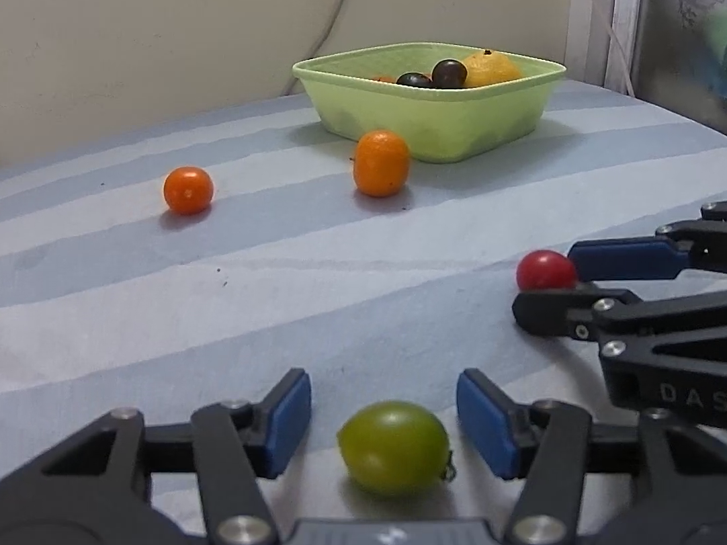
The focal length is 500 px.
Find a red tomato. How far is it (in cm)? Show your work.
Position in the image: (541, 271)
Edges: (516, 271), (574, 268)
Size in pixels = √((574 − 516)² + (271 − 268)²) = 58 px
Actual size ≈ 2.4 cm
Depth = focal length × actual size / size in pixels = 500 × 2.4 / 58 = 20.7 cm
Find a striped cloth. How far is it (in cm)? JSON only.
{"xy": [29, 301], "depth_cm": 20.2}
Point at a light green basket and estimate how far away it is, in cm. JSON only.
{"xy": [444, 125], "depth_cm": 29.8}
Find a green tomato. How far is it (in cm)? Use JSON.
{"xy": [396, 447], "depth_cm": 12.4}
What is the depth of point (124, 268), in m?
0.227
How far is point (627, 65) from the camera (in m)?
0.628
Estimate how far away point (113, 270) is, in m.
0.225
